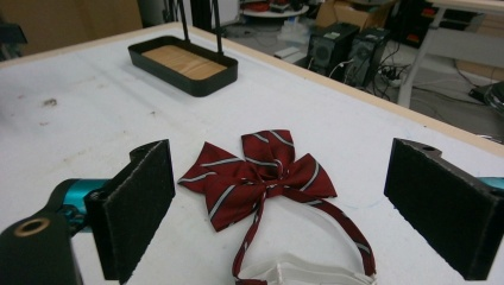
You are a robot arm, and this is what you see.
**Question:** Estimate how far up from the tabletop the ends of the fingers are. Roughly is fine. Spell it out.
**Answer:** thirteen centimetres

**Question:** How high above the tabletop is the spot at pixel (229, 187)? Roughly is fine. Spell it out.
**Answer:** two centimetres

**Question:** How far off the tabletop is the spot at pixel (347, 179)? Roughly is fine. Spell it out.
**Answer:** zero centimetres

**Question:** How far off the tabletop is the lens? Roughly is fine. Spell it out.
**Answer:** twenty-one centimetres

